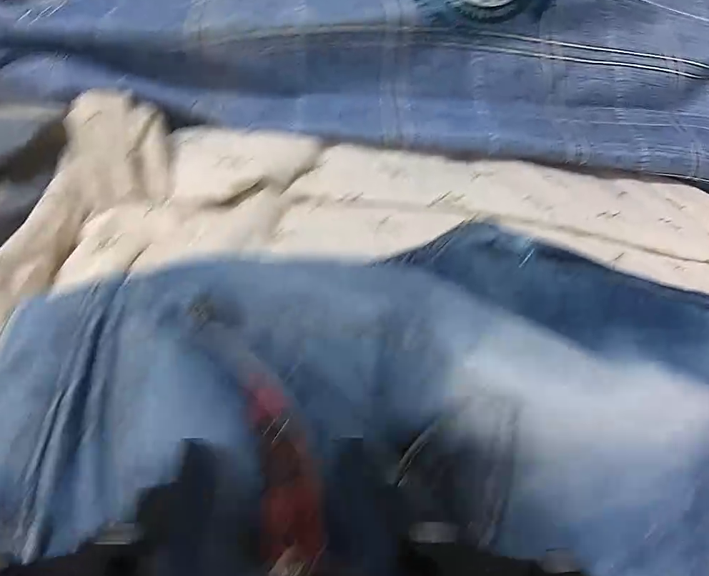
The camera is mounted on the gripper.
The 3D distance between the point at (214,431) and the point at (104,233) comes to 204 millimetres.
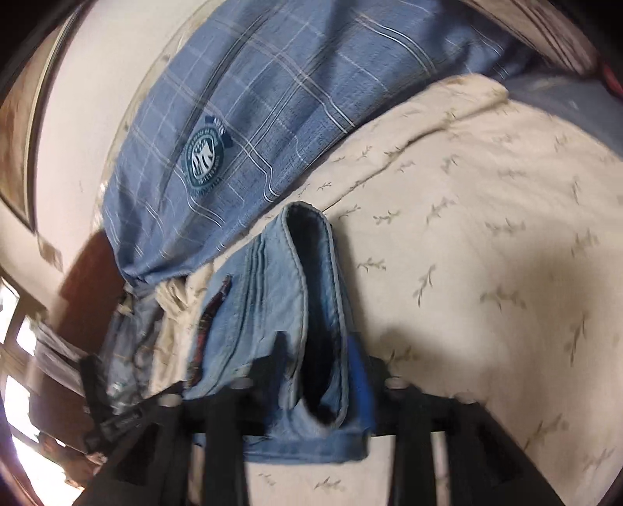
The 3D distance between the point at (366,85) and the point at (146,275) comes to 704 millimetres.
